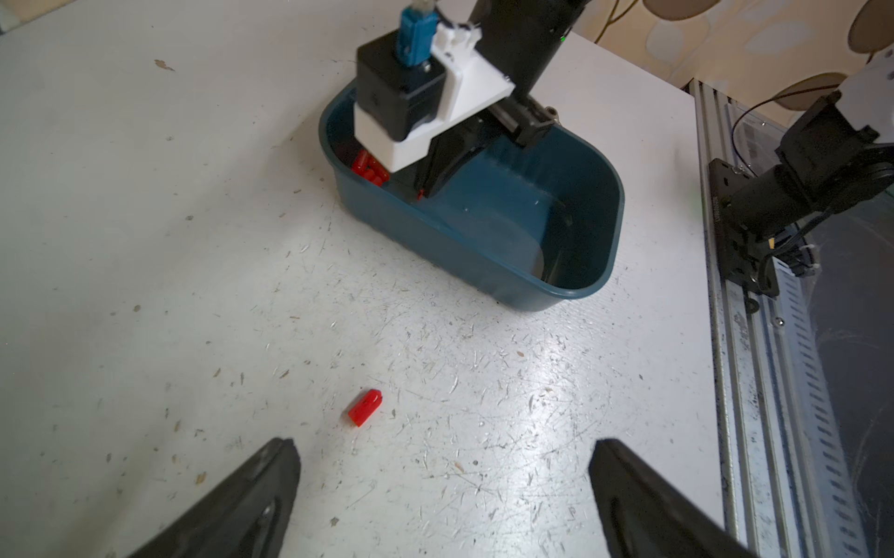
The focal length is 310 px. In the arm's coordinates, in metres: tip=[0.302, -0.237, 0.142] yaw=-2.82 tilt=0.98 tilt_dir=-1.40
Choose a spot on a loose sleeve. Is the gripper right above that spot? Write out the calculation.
Loose sleeve: pixel (364, 408)
Going straight down, the gripper lands at: (404, 453)
Gap right in the picture ~ -0.028 m
Gap up in the picture ~ 0.025 m
Picture right, in the arm's axes = (cos(yaw), sin(yaw)) = (cos(-2.82), sin(-2.82)) = (-0.949, -0.316)
Picture up, in the arm's axes = (-sin(yaw), cos(yaw)) = (0.316, -0.949)
Move = gap right * picture right + gap up * picture up = -0.028 * (-0.949, -0.316) + 0.025 * (0.316, -0.949) = (0.034, -0.015) m
Goal = tip + move = (0.302, -0.237) + (0.034, -0.015) = (0.336, -0.252) m
Length of the move = sqrt(0.034**2 + (-0.015)**2) = 0.037 m
Lined up (within 0.02 m)? 0.037 >= 0.02, so no
